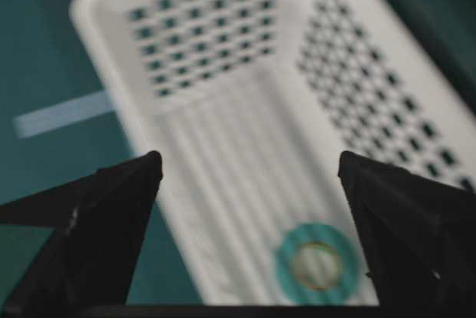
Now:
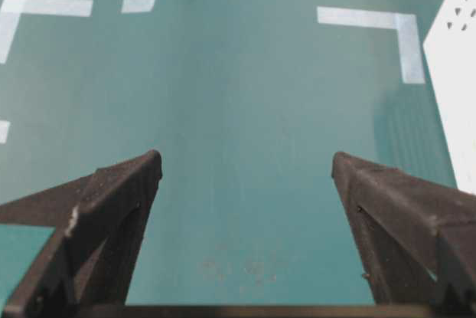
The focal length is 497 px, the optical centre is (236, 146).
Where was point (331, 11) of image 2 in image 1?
[38, 116]
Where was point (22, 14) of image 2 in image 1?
out of view
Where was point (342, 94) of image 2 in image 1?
hidden
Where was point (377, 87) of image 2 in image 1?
hidden
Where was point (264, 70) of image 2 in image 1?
out of view
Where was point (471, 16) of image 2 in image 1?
[182, 76]
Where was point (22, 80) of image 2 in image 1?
out of view
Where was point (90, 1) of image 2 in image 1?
out of view
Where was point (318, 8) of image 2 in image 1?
[21, 119]
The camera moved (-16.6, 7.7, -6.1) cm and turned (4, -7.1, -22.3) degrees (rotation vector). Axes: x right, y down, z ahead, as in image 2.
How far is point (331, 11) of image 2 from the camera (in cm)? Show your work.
Same point in image 1: (38, 116)
Lens distortion: small
With the camera's turn undone = (38, 116) rotated by (-4, 7.1, 22.3) degrees = (124, 92)
Parallax in x = 124 − 331 = -207 px
Pixels from centre = 124 − 236 = -112 px
Depth = (focal length × move right − pixels from centre × move ahead) ÷ parallax = (497 × (-16.6) − (-112) × (-6.1)) ÷ (-207) = (-8250.2 − 683.2) ÷ (-207) = -8933.4 ÷ (-207) = 43.2 cm
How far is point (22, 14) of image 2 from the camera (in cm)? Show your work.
Same point in image 1: out of view, so can't triangulate
Estimated depth ≈ 41.0 cm
